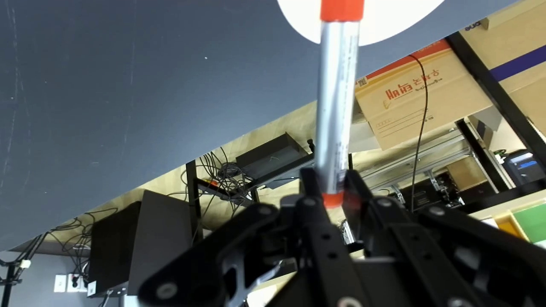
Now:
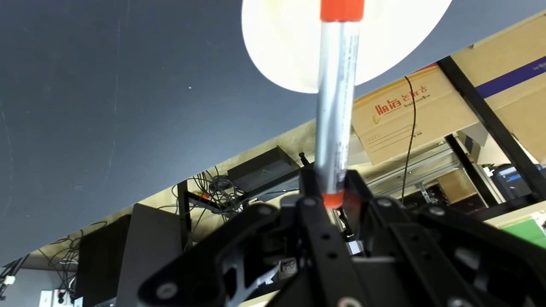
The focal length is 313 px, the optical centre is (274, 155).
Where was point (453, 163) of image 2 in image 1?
[463, 150]
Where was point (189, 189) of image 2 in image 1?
[198, 176]
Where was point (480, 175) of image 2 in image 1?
[492, 161]
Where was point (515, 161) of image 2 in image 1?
[530, 146]
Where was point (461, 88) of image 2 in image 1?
[474, 71]
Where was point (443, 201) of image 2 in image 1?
[453, 189]
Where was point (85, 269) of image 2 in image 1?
[97, 254]
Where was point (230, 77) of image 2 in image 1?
[246, 48]
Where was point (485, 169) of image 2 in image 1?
[496, 156]
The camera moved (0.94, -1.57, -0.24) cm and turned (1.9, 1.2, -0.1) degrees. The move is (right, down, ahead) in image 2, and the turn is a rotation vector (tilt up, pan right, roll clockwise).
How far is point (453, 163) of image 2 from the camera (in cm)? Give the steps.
In image 1: (463, 150)
Lens distortion: small
Without the rotation = (463, 150) rotated by (-1.9, -1.2, 0.1) degrees = (454, 161)
Shift in y = 161 - 163 = -2 px, too small to triangulate
Depth ~ 255.8 cm
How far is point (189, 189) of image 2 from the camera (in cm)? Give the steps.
In image 1: (198, 176)
Lens distortion: small
Without the rotation = (198, 176) rotated by (-1.9, -1.2, 0.1) degrees = (191, 186)
Shift in y = 186 - 189 = -3 px, too small to triangulate
Depth ~ 183.5 cm
